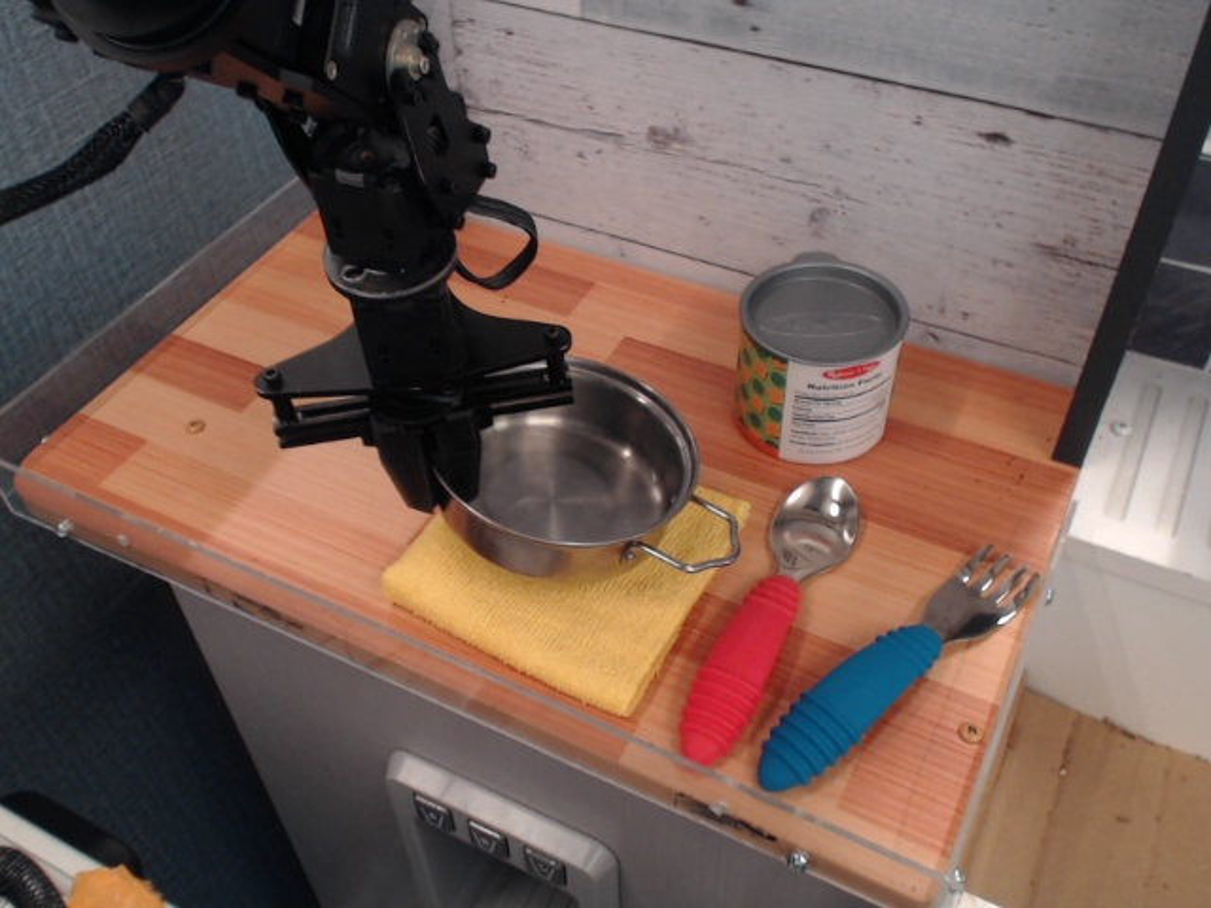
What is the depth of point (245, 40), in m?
0.240
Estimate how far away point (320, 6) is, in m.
0.258
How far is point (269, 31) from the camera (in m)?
0.245
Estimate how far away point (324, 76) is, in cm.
26.0
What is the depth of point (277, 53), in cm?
25.1
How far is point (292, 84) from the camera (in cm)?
25.9
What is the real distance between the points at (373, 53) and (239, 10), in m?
0.062
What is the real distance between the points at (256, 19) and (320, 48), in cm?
2.0
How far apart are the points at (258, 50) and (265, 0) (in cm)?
1.0
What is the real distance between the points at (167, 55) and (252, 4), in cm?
1.9
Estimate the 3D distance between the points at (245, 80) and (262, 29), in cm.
2.5
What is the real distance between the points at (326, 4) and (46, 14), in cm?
5.7
